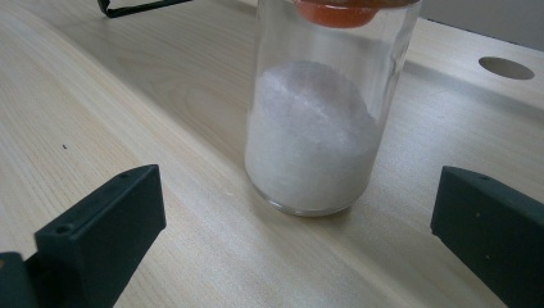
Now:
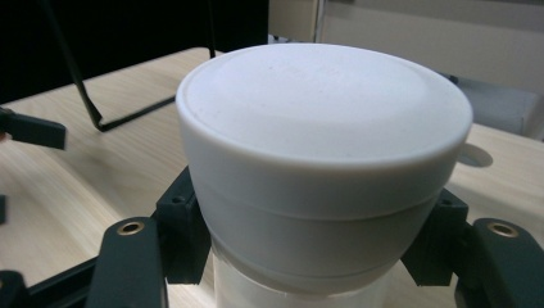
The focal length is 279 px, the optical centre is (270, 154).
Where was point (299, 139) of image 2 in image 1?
out of view
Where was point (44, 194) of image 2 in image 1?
[44, 58]
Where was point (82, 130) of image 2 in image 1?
[88, 14]
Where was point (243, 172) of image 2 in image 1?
out of view
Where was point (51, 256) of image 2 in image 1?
[47, 104]
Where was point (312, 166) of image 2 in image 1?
out of view
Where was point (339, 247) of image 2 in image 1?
out of view
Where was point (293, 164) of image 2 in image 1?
out of view
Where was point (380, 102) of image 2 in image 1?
out of view
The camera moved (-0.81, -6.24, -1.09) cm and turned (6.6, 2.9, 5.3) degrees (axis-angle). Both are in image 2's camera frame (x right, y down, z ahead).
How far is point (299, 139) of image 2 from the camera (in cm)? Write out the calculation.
Same point in image 1: out of view, so can't triangulate
Depth ≈ 5.3 cm
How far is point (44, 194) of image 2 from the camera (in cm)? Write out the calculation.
Same point in image 1: (44, 58)
Lens distortion: small
With the camera's turn undone = (44, 58) rotated by (-6.6, -2.9, -5.3) degrees = (20, 111)
Parallax in y = 111 - 194 = -83 px
Pixels from centre = 111 - 154 = -43 px
Depth = (focal length · move down - pixels from centre · move ahead) / parallax = (279 · (-6.24) - (-43) · (-1.09)) / (-83) = (-1740.96 - 46.87) / (-83) = -1787.83 / (-83) = 21.5 cm
